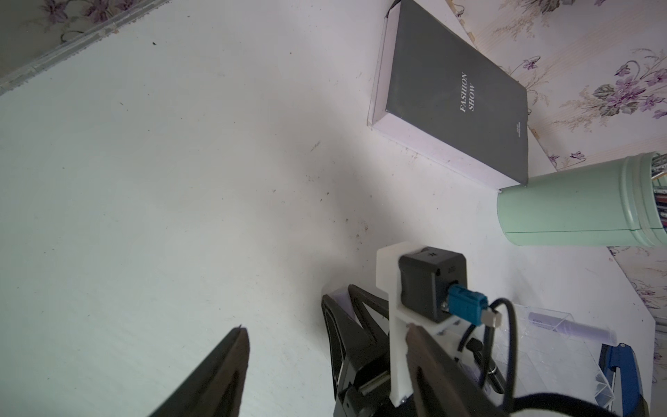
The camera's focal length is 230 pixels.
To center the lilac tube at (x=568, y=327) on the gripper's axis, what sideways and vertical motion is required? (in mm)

Right by 310 mm / down by 181 mm.

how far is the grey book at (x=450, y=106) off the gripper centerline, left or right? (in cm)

Right by 16.1 cm.

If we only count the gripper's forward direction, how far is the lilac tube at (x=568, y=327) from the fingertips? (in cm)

Approx. 14.0 cm.

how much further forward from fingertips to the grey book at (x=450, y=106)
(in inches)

Approx. 10.6 in.

